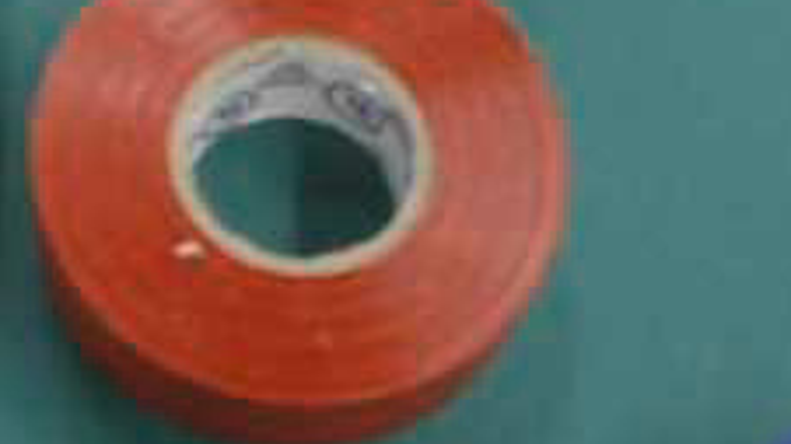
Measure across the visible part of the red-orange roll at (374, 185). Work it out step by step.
Physical size ~ 7.4 cm
Opposite edges: (33, 185), (568, 185)
Size in pixels = 568 - 33 = 535 px
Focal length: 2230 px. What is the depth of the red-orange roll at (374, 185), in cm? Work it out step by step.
Depth = focal length * physical size / size in pixels = 2230 * 7.4 / 535 = 30.8 cm
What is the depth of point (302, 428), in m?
0.30
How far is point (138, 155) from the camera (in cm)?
30.6
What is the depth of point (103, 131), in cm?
30.7
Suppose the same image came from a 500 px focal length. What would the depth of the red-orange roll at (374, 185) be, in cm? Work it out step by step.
Depth = focal length * physical size / size in pixels = 500 * 7.4 / 535 = 6.9 cm
